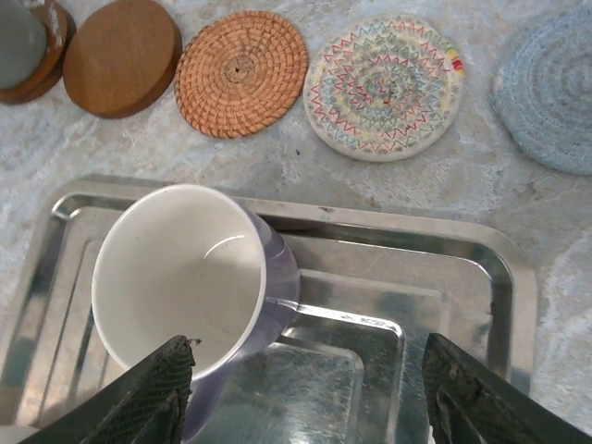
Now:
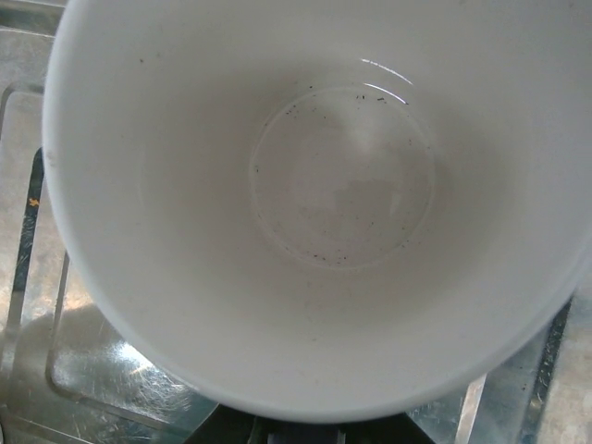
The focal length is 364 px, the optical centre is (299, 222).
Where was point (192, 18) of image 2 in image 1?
[175, 225]
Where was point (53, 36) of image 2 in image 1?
[115, 210]
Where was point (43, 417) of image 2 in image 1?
out of view
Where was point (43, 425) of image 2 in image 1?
out of view
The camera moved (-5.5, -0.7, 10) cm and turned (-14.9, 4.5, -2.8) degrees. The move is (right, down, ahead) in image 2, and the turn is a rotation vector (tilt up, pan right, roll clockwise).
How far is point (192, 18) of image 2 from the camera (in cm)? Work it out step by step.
Same point in image 1: (175, 225)
Lens distortion: small
Corrected for the turn = (175, 225) rotated by (14.9, -4.5, 2.8) degrees = (139, 120)
Shift in y = 120 − 18 = 102 px
Pixels from centre = 120 − 222 = -102 px
Depth = (focal length × move down − pixels from centre × move ahead) ÷ shift = (364 × (-0.7) − (-102) × 10) ÷ 102 = (-254.8 − (-1020)) ÷ 102 = 765.2 ÷ 102 = 7.5 cm
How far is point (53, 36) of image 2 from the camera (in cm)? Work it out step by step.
Same point in image 1: (115, 210)
Lens distortion: small
Corrected for the turn = (115, 210) rotated by (14.9, -4.5, 2.8) degrees = (71, 98)
Shift in y = 98 − 36 = 62 px
Pixels from centre = 98 − 222 = -124 px
Depth = (focal length × move down − pixels from centre × move ahead) ÷ shift = (364 × (-0.7) − (-124) × 10) ÷ 62 = (-254.8 − (-1240)) ÷ 62 = 985.2 ÷ 62 = 15.9 cm
